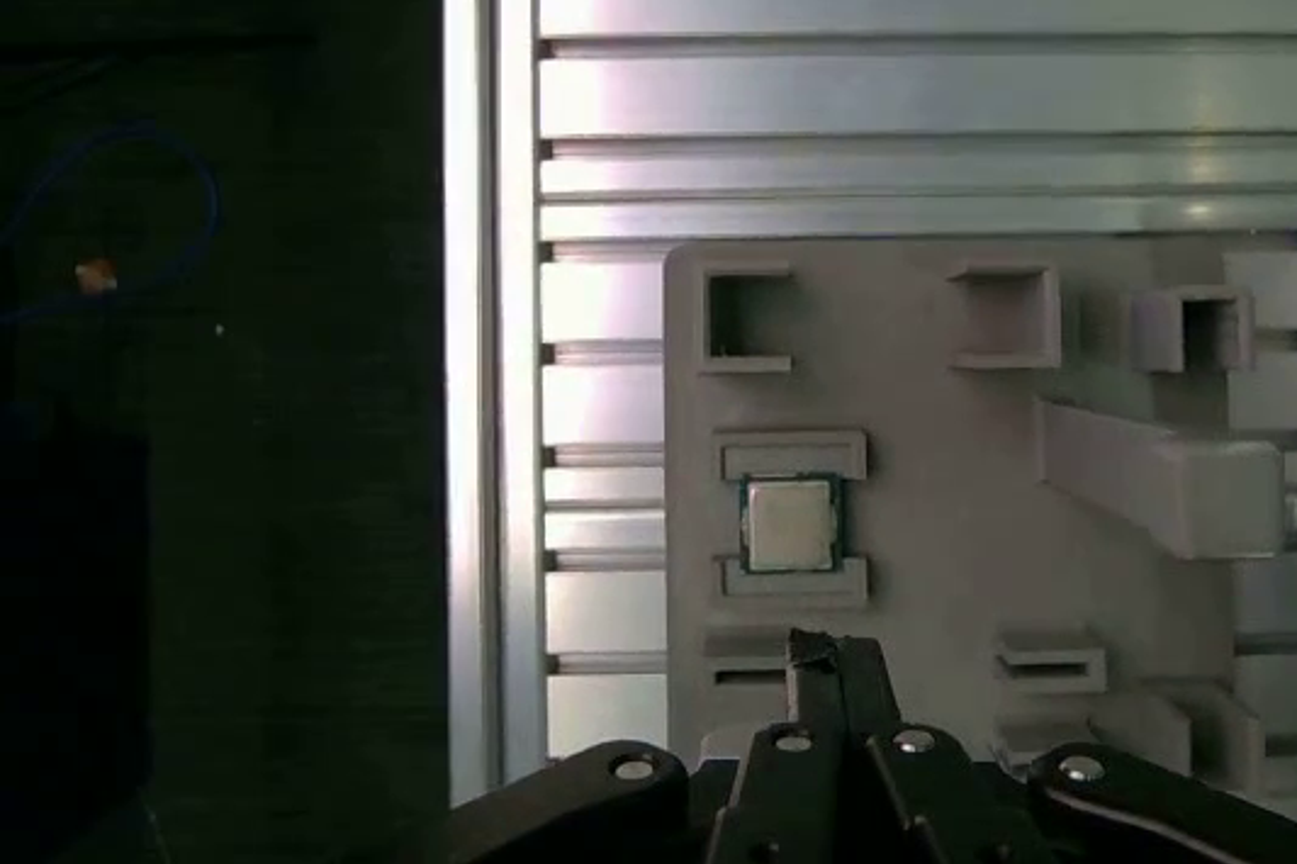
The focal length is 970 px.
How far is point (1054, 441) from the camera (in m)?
0.352
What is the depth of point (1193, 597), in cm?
37.0
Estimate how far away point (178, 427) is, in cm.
121.8
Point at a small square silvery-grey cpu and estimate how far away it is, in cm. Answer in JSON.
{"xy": [792, 514], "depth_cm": 35.4}
